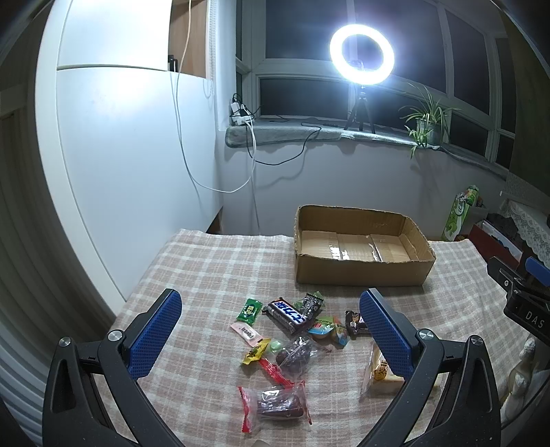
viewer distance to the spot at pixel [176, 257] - 401 millimetres.
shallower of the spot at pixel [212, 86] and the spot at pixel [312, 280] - The spot at pixel [312, 280].
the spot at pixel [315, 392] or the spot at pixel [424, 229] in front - The spot at pixel [315, 392].
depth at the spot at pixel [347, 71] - 611 millimetres.
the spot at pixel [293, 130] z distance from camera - 700 millimetres.
